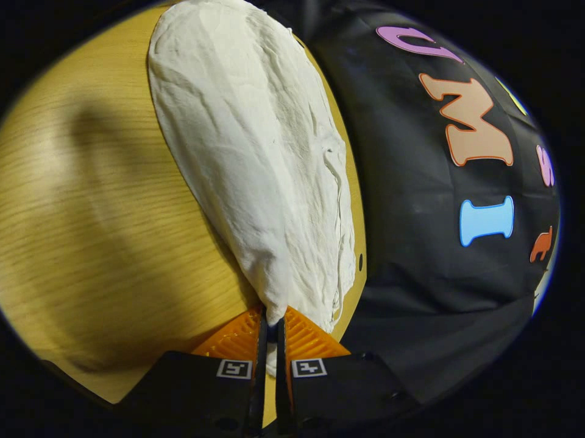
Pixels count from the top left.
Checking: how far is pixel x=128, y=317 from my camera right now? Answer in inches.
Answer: The camera sees pixel x=128, y=317 at a depth of 2.1 in.
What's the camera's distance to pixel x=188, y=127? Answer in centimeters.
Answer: In this image, the depth of pixel x=188, y=127 is roughly 8.2 cm.
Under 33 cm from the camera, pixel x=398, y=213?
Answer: No.
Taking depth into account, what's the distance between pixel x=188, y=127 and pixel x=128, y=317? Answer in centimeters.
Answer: Going straight from pixel x=188, y=127 to pixel x=128, y=317 covers 11.2 cm.
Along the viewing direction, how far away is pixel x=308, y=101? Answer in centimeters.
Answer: The z-distance from the camera to pixel x=308, y=101 is 19.1 cm.
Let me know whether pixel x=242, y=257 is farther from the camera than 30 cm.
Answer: No.
